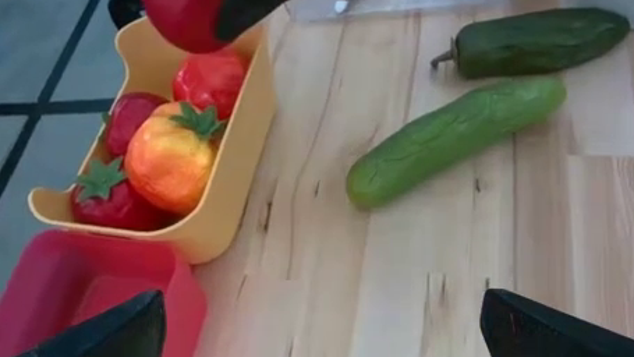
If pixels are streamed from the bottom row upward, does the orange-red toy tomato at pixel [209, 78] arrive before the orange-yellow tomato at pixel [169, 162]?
No

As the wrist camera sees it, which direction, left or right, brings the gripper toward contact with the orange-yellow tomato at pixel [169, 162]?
Left

